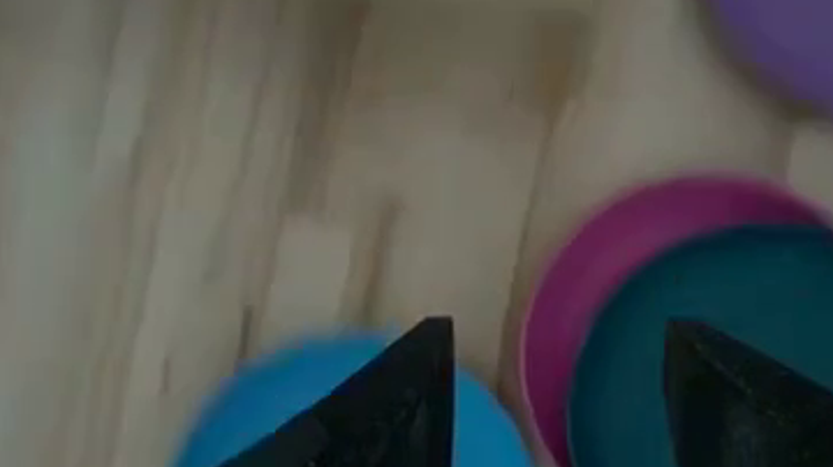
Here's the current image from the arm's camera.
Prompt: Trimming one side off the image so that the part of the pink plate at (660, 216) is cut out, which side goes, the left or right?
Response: right

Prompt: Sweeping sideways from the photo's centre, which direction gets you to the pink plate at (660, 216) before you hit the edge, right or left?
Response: right

